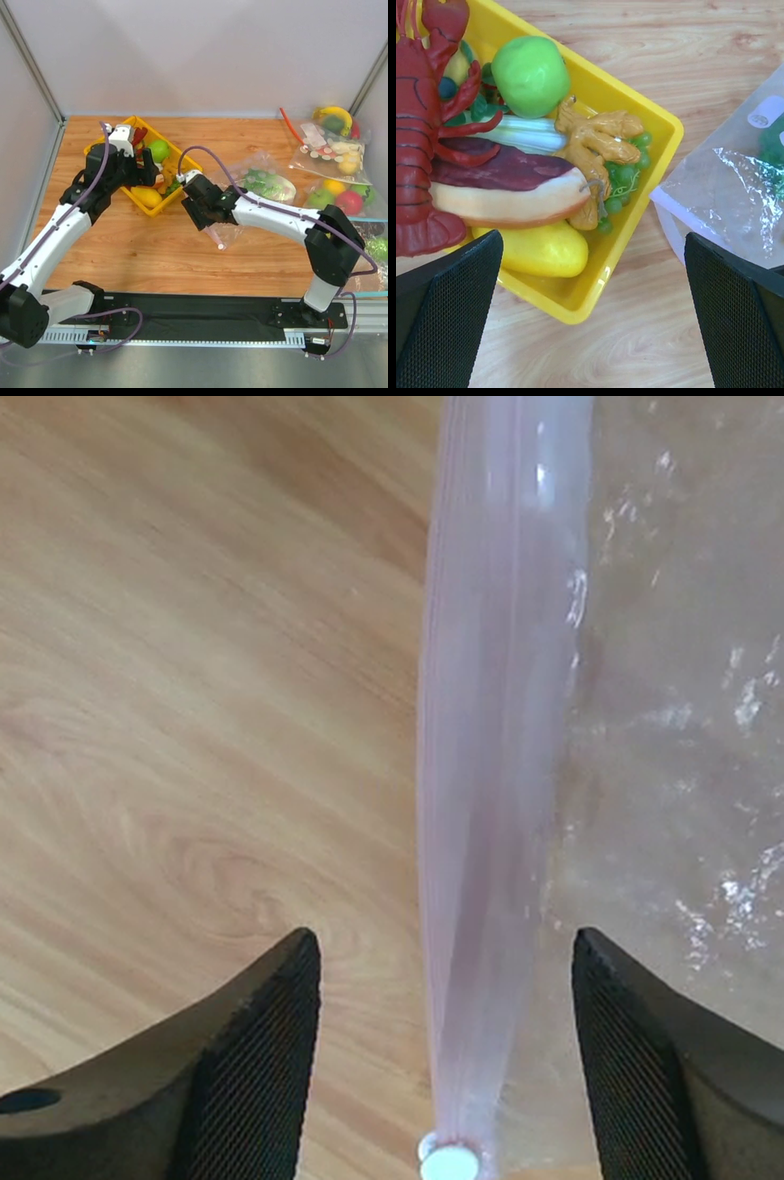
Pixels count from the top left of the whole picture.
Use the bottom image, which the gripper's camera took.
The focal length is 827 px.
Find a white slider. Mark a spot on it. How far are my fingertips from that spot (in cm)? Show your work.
Where the fingertips would meet: pixel (445, 955), depth ~ 14.9 cm
White slider: pixel (453, 1165), depth ~ 23.2 cm
Forward = object depth - fingertip depth = 23.2 - 14.9 = 8.3 cm
Right of the fingertips ~ 0.2 cm
Down from the fingertips ~ 7.1 cm
Total distance = sqrt(forward**2 + right**2 + down**2) = sqrt(8.3**2 + 0.2**2 + 7.1**2) = 10.9 cm
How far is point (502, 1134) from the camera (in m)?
0.243
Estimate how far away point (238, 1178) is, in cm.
9.4
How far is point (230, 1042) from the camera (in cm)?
9.4
